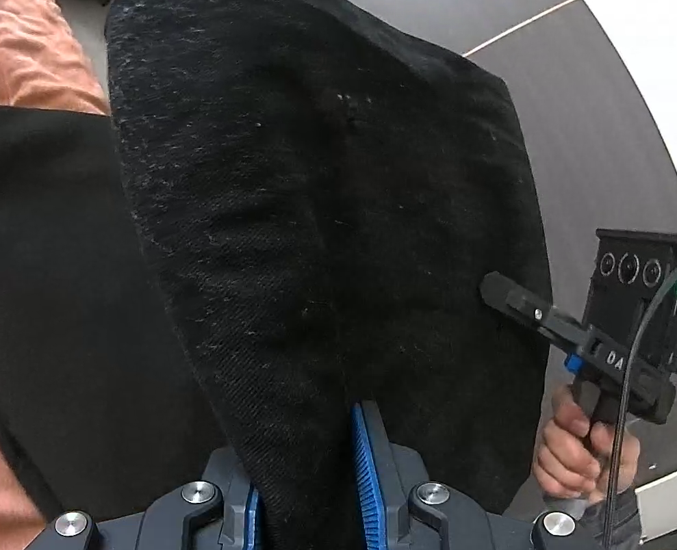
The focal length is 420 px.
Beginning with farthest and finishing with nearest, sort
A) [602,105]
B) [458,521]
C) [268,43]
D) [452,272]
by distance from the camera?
[602,105] > [452,272] > [268,43] > [458,521]

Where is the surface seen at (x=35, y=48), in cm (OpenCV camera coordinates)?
(-27.5, -21.8, 27.3)

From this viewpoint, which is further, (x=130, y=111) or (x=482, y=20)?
(x=482, y=20)

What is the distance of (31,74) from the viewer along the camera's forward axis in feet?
0.855

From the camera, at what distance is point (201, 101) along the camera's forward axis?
93 millimetres

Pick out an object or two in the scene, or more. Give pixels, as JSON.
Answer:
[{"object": "black pants", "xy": [322, 211]}]

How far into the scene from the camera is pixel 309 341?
10.2cm

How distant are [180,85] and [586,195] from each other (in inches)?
39.16

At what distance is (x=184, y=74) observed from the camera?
92mm

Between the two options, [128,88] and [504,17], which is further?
[504,17]

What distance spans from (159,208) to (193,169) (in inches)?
0.47

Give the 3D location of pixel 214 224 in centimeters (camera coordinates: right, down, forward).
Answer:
(-2.8, -1.2, 9.2)

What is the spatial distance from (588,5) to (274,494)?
110.7cm

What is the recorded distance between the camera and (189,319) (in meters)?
0.089

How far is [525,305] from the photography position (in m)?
0.181

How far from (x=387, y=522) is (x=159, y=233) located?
0.255ft

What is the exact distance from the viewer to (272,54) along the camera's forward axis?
0.358ft

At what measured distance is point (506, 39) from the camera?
0.806 metres
